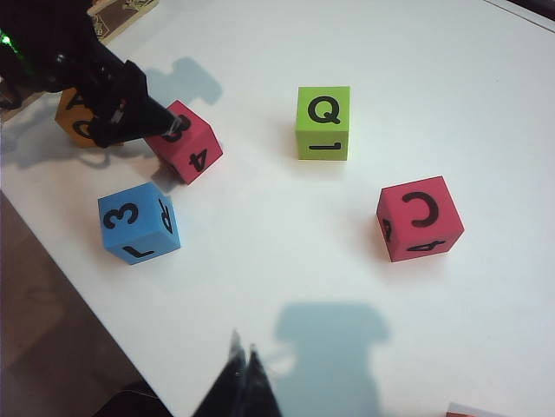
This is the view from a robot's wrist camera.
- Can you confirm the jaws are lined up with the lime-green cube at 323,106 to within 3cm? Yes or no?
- No
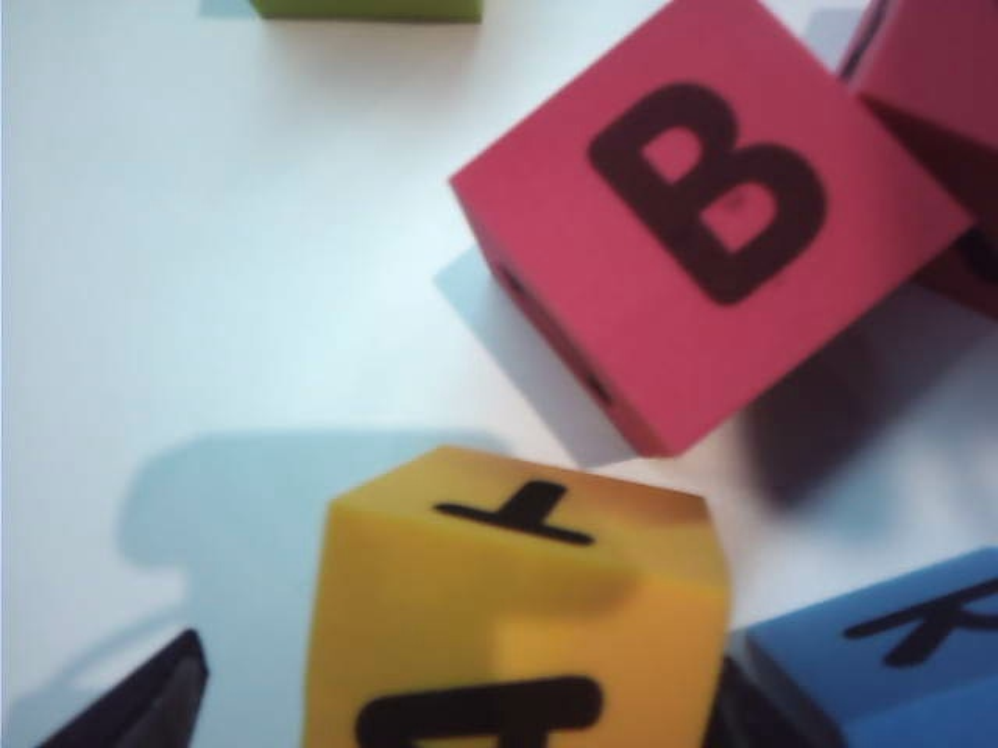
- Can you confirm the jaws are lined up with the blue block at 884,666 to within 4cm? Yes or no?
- No
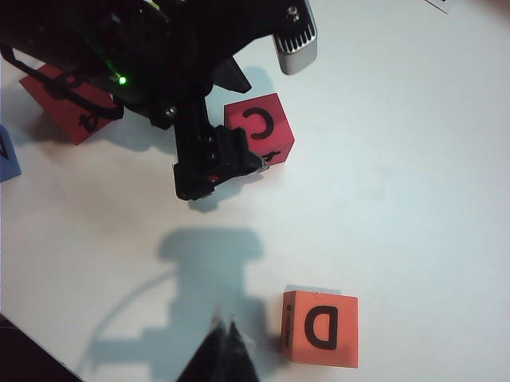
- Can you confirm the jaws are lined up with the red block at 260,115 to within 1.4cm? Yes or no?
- No
